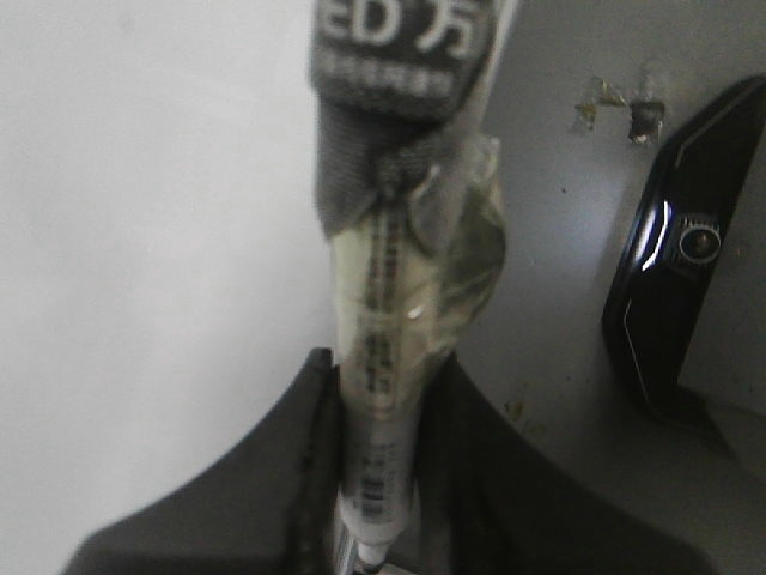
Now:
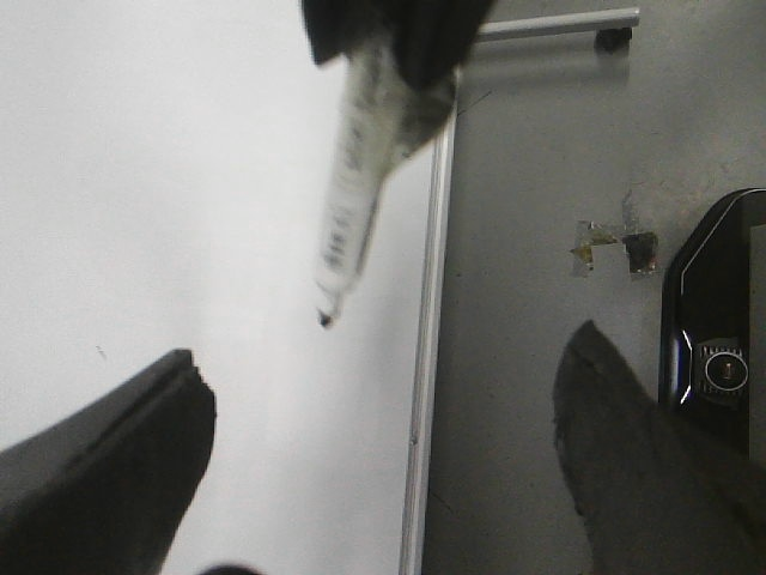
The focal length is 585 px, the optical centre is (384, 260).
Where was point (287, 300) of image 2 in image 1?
hidden
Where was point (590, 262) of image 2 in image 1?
[591, 122]
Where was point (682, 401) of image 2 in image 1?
[645, 267]
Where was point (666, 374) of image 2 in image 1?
[634, 240]
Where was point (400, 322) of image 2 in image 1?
hidden
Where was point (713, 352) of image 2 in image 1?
[692, 225]
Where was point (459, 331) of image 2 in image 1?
hidden
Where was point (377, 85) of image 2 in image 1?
moved
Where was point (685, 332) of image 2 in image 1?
[666, 203]
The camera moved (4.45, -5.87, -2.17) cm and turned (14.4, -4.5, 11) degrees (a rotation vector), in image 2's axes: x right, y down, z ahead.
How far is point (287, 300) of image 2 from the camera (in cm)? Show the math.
In image 1: hidden, so can't triangulate
Depth ≈ 33.7 cm
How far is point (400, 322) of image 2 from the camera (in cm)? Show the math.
In image 1: hidden, so can't triangulate
Depth ≈ 38.9 cm
